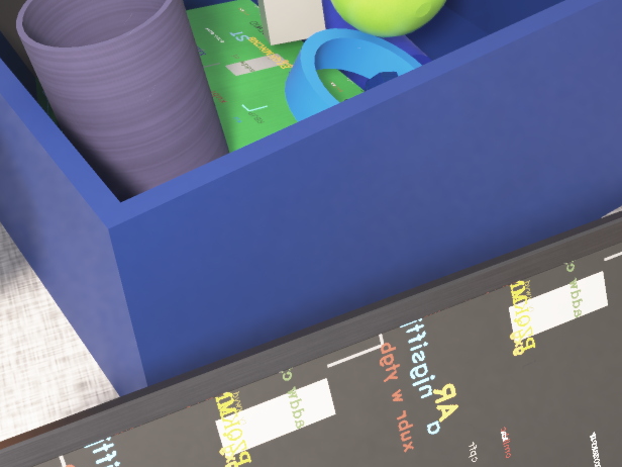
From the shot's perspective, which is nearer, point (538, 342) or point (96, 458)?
point (96, 458)

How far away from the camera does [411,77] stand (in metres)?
0.471

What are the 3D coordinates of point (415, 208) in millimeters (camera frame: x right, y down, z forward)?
(53, -13, 521)

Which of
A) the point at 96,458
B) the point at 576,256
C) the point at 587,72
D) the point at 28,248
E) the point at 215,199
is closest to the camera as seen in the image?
the point at 96,458

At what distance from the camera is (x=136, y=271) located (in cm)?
43.0

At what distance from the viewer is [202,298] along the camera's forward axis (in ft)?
1.524

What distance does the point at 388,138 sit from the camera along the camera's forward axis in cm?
47.6

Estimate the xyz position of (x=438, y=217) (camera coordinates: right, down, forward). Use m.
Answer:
(0.067, -0.008, 0.538)

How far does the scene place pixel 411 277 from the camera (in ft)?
1.824

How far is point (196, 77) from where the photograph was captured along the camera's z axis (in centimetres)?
49.6

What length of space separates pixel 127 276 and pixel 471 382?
14.9cm

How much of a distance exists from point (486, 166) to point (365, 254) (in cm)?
8.1

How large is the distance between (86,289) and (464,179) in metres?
0.201

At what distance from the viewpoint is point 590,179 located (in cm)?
60.7

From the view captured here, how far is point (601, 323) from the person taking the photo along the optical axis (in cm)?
39.6

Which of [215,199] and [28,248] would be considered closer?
[215,199]

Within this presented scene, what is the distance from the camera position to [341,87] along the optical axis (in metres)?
0.646

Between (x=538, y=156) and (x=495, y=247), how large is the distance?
0.200 feet

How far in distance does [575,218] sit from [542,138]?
91 millimetres

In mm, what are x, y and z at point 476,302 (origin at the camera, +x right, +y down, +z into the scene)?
(60, 25, 374)

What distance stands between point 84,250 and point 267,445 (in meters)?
0.155

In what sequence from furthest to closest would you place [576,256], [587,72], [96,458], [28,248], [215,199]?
1. [28,248]
2. [587,72]
3. [215,199]
4. [576,256]
5. [96,458]

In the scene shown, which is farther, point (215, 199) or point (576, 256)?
point (215, 199)
